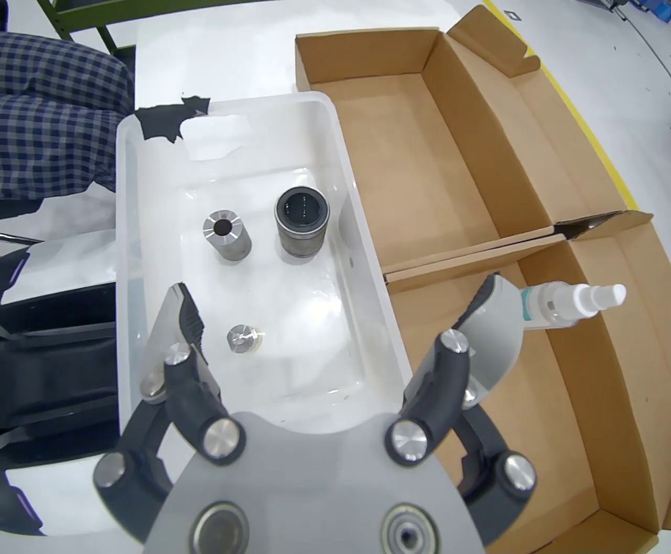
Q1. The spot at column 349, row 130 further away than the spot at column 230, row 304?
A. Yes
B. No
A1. A. Yes

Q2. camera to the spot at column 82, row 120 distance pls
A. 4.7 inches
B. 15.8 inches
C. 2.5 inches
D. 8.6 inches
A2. B. 15.8 inches

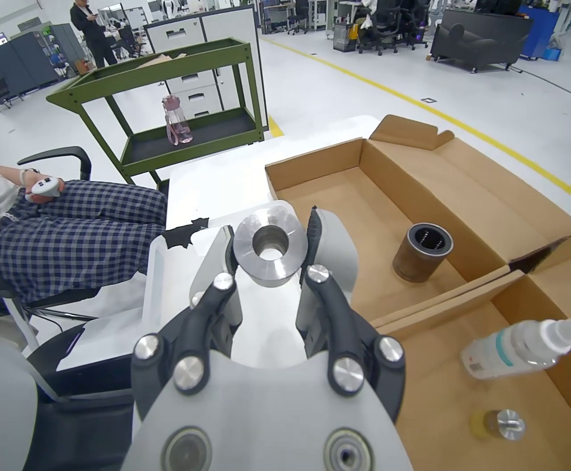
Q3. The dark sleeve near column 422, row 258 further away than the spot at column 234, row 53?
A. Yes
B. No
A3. B. No

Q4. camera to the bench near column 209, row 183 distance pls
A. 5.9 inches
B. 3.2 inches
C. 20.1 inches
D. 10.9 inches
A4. C. 20.1 inches

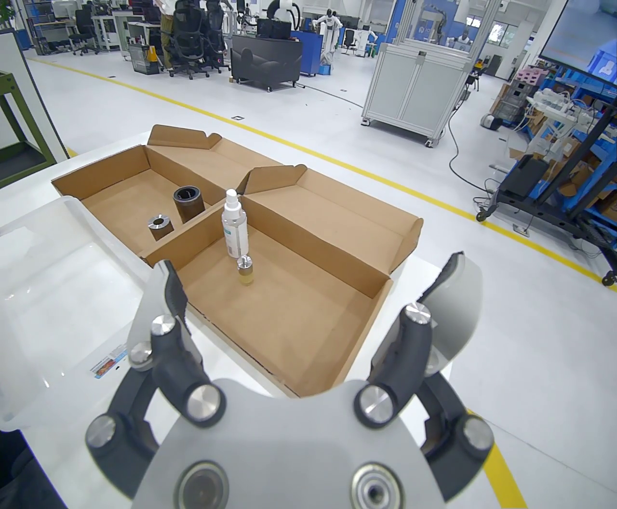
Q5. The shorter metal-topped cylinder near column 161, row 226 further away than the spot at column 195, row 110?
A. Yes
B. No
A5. B. No

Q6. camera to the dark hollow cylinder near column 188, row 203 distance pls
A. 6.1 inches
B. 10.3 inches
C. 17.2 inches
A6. C. 17.2 inches

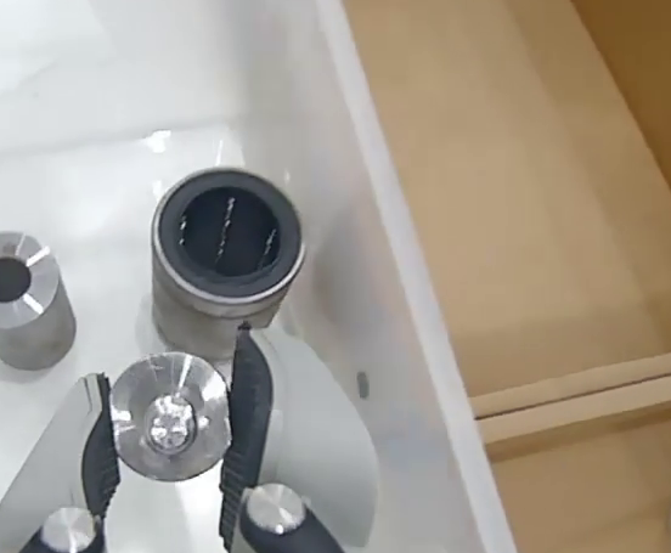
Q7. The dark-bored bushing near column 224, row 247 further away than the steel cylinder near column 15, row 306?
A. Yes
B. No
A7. A. Yes

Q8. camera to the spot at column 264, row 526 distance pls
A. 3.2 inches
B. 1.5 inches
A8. A. 3.2 inches

